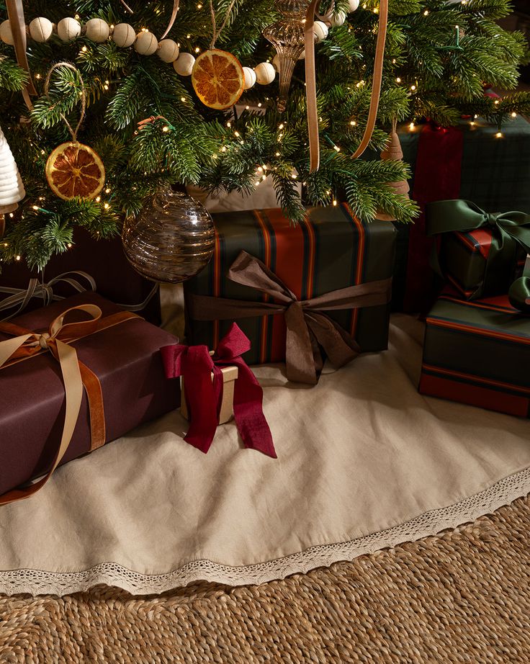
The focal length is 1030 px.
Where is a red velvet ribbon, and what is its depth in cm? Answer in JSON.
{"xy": [426, 191], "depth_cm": 172.0}
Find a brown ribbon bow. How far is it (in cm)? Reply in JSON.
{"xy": [296, 315], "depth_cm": 160.0}
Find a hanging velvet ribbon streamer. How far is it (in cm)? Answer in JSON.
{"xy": [212, 390], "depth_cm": 148.0}
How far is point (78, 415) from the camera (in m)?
1.414
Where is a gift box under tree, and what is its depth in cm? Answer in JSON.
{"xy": [299, 281], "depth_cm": 159.6}
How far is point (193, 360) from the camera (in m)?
1.460
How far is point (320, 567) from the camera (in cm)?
133.3
